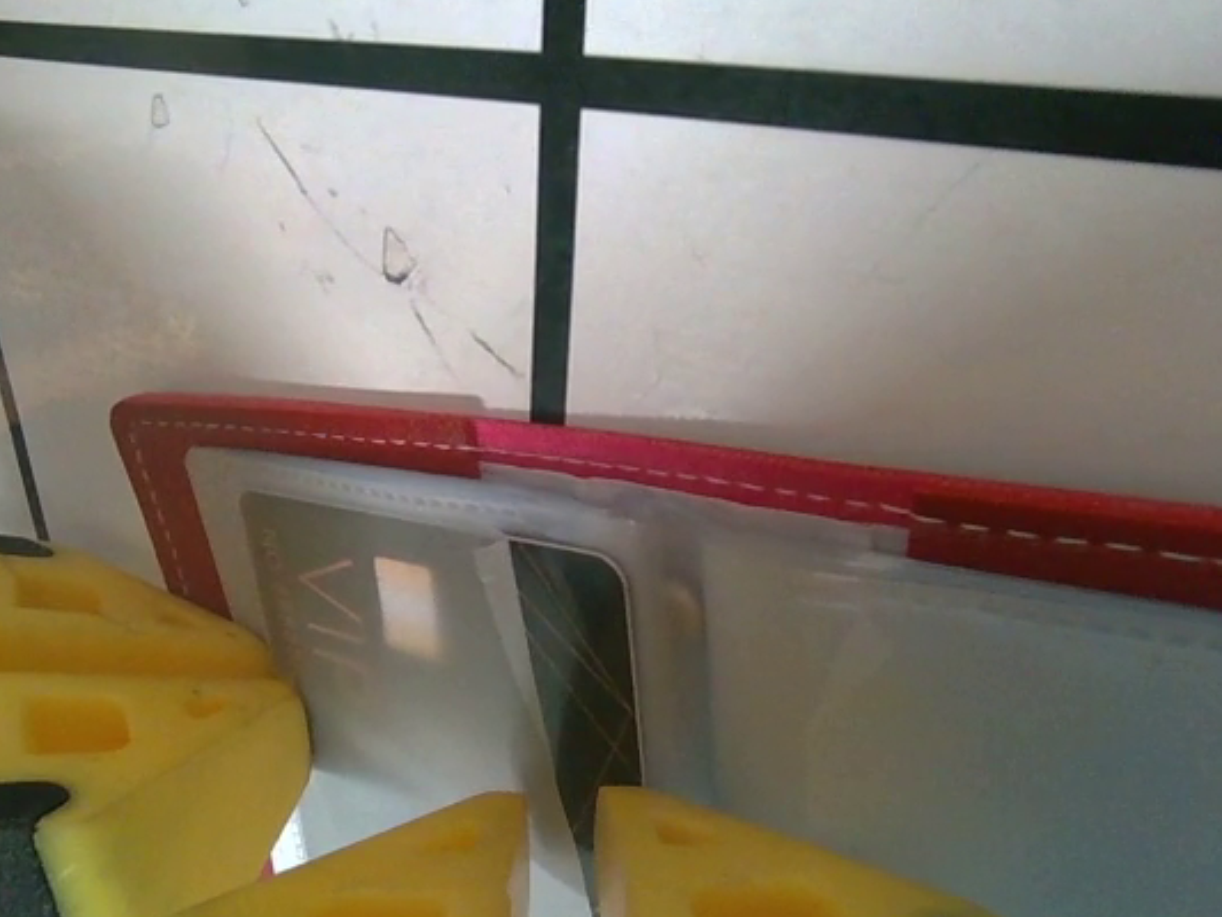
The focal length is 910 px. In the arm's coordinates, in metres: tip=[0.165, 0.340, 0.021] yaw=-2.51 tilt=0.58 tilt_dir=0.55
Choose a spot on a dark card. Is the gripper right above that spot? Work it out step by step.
Dark card: at (592, 631)
Where the gripper would land: (605, 791)
Gap right in the picture ≈ -0.001 m
Gap up in the picture ≈ 0.021 m
Picture right, in the arm's axes = (cos(yaw), sin(yaw)) = (cos(-2.51), sin(-2.51)) = (-0.807, -0.590)
Picture up, in the arm's axes = (-sin(yaw), cos(yaw)) = (0.590, -0.807)
Move = gap right × picture right + gap up × picture up = -0.001 × (-0.807, -0.590) + 0.021 × (0.590, -0.807) = (0.013, -0.016) m
New position = tip + move = (0.165, 0.340) + (0.013, -0.016) = (0.178, 0.324) m
Length of the move = √(0.013² + (-0.016)²) = 0.021 m
Lined up (within 0.02 m)? 0.021 ≥ 0.02, so no
